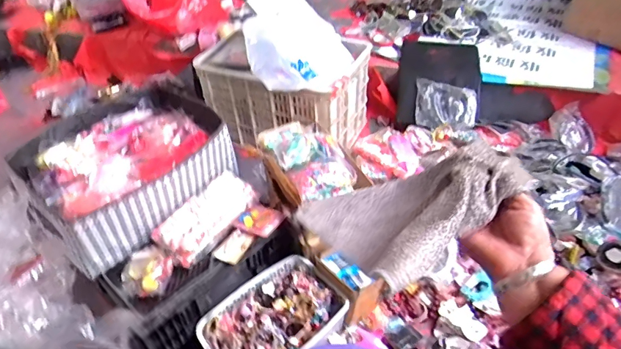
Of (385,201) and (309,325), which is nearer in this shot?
(385,201)

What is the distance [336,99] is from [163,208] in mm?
606

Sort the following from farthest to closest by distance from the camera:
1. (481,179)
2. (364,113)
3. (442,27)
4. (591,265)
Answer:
(442,27)
(364,113)
(591,265)
(481,179)

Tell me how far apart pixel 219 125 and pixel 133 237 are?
0.319m

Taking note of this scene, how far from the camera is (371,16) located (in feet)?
6.212

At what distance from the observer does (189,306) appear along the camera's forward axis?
34.80 inches

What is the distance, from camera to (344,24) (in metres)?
1.836

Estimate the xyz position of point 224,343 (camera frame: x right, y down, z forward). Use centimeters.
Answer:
(-17.4, 34.1, 85.5)

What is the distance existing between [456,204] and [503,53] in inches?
60.62

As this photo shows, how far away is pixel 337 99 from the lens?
4.164ft

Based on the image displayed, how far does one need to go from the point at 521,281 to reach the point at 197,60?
1.251 meters

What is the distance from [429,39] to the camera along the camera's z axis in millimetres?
1800

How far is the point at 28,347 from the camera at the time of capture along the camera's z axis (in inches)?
29.48

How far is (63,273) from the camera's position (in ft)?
3.432

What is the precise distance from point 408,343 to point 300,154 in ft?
1.576

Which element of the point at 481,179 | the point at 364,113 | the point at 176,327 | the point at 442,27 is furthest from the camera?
the point at 442,27

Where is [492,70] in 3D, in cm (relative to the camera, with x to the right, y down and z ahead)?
(67.4, -38.8, 157.3)

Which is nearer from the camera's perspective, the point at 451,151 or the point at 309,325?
the point at 309,325

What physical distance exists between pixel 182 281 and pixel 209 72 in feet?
2.450

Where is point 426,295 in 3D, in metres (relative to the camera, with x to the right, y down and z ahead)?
(0.276, 0.288, 1.007)

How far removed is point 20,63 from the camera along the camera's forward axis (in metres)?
2.186

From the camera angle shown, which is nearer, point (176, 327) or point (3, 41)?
point (176, 327)

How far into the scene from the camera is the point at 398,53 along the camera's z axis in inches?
64.32
